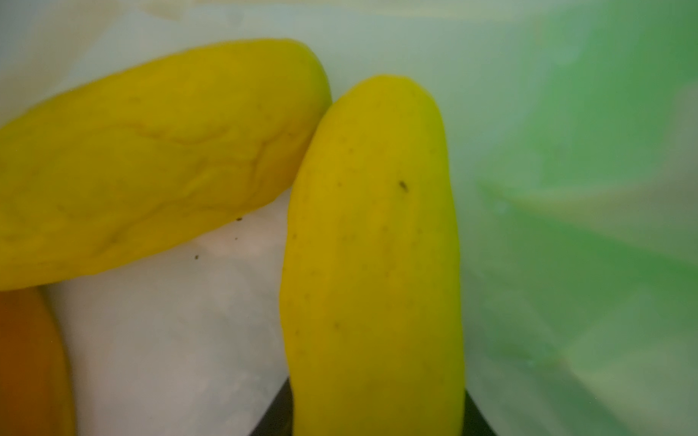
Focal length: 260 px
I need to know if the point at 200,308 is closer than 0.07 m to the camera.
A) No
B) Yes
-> A
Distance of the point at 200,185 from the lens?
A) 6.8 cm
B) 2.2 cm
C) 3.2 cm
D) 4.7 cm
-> A
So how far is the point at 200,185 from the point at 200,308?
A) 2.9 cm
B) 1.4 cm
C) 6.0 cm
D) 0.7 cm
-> C
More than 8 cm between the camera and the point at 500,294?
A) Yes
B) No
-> A
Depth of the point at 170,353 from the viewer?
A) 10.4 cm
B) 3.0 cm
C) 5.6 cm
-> A
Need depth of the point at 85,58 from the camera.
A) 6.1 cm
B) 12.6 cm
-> B
